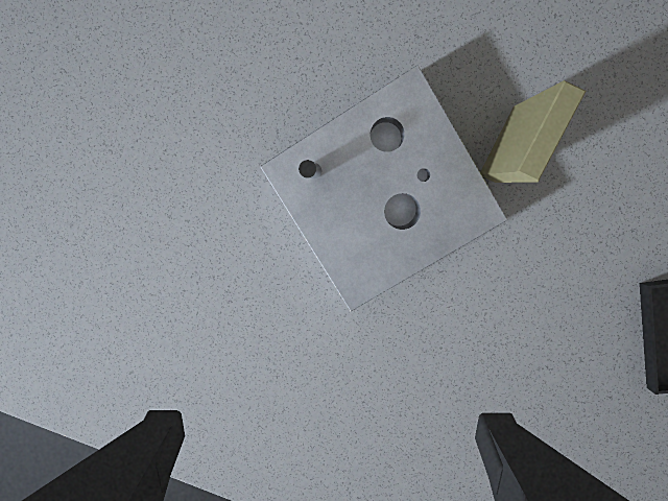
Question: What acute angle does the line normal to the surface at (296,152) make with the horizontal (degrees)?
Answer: 90

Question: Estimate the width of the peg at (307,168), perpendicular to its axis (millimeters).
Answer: 10

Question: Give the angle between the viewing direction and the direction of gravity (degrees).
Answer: 9

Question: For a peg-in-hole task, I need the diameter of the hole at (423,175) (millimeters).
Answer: 8

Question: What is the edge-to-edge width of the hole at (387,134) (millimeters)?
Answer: 20

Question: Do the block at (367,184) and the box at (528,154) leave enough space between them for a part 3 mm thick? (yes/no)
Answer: Yes

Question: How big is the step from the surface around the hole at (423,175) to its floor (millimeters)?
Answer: 12

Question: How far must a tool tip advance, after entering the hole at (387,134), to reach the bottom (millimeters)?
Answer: 25

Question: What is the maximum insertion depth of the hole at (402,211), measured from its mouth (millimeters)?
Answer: 26

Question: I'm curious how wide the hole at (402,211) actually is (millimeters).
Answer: 22

